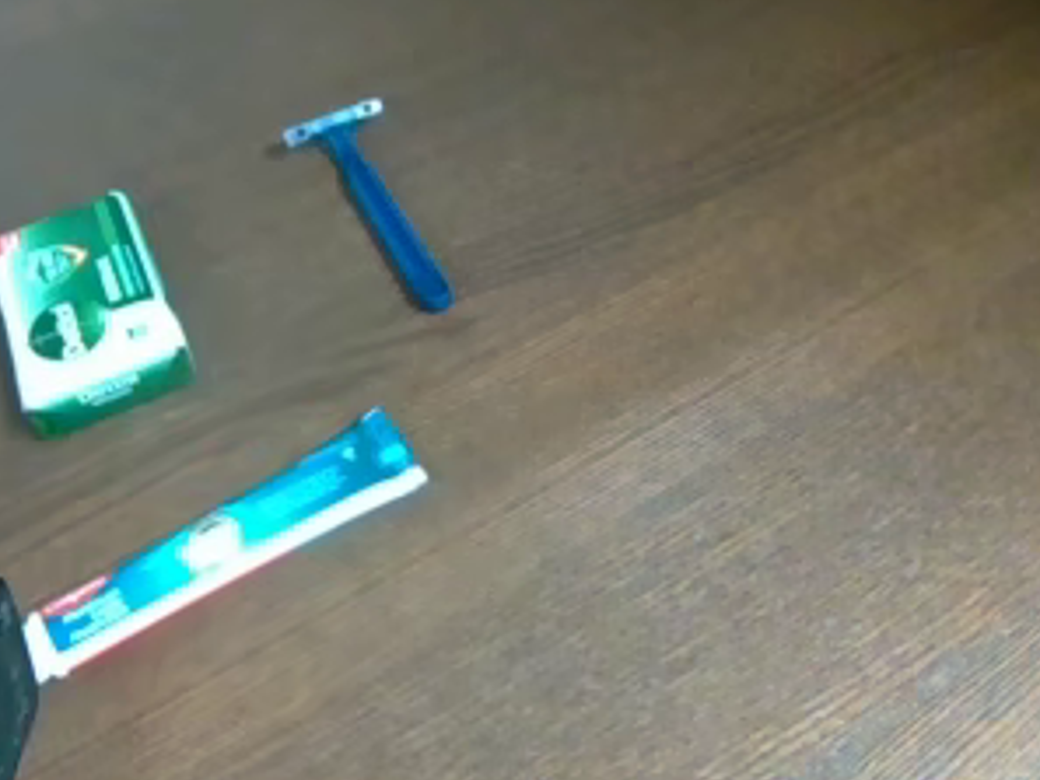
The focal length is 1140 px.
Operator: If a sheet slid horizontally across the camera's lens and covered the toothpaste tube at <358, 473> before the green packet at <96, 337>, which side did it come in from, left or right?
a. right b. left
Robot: a. right
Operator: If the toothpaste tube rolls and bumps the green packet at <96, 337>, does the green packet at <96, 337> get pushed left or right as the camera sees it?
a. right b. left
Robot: b. left
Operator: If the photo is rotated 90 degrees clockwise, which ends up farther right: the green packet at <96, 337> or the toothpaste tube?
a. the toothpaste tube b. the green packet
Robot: b. the green packet
